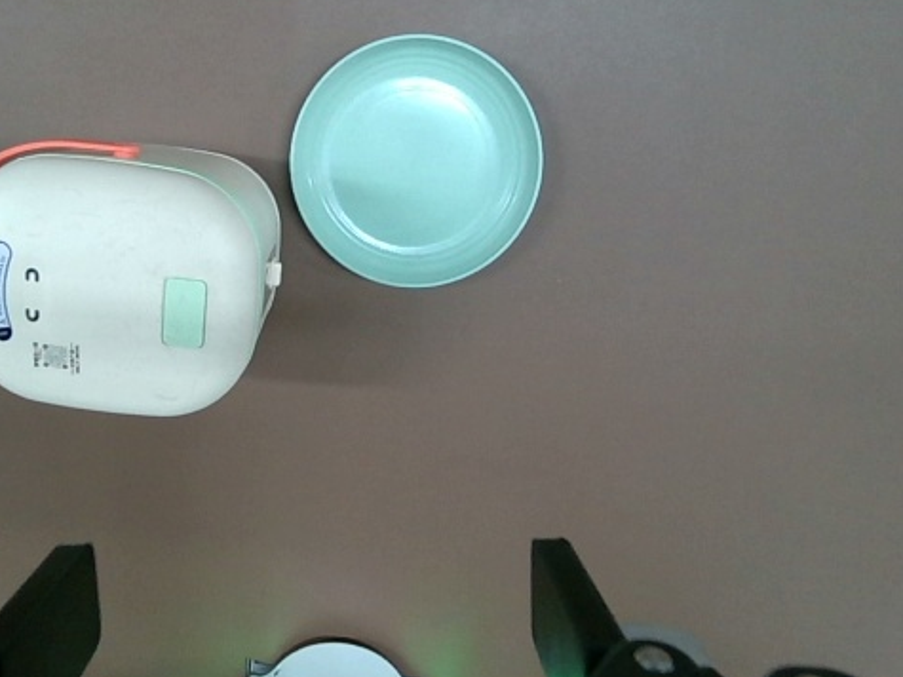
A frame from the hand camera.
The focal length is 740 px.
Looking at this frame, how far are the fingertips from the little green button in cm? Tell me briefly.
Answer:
Around 30.9 centimeters to the little green button.
